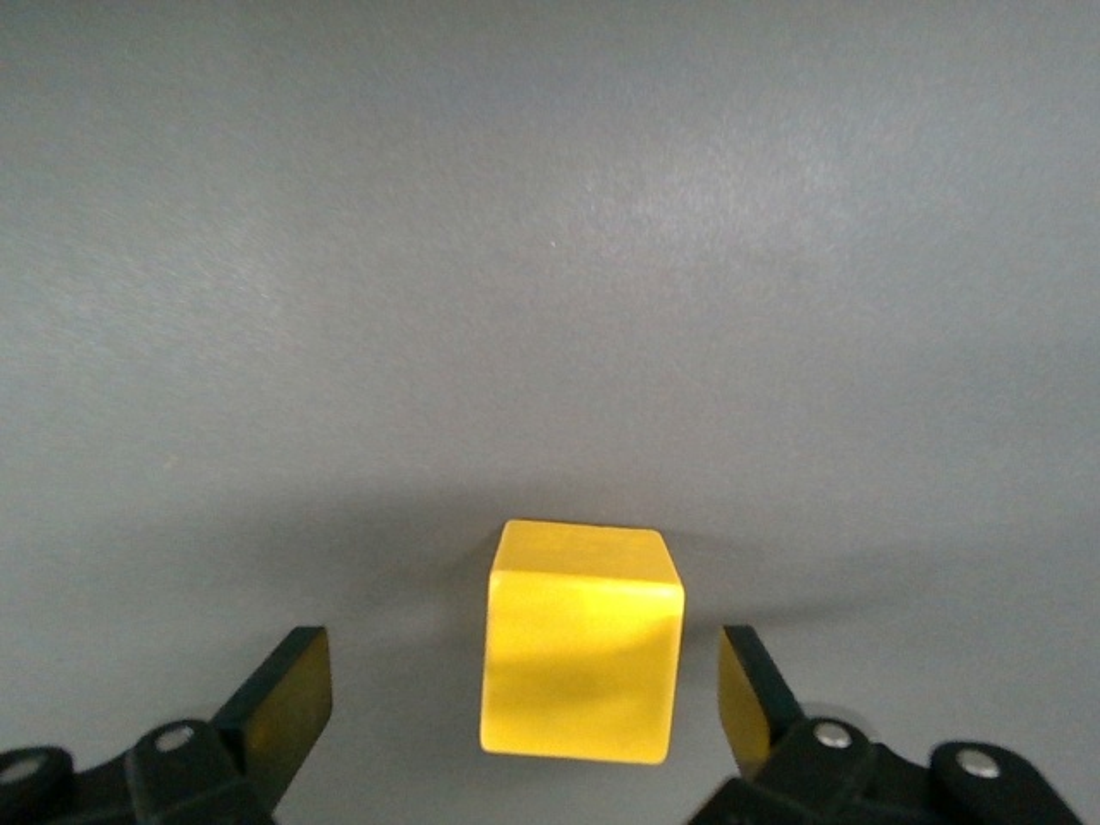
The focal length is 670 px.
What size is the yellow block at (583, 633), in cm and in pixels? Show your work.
True size ≈ 6.5 cm
Endpoints: (574, 756), (591, 526)
Size in the image = √((591 − 574)² + (756 − 526)²) = 231 px
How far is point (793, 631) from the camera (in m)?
0.220
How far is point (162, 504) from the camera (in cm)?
21.5
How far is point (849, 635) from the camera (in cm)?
22.0
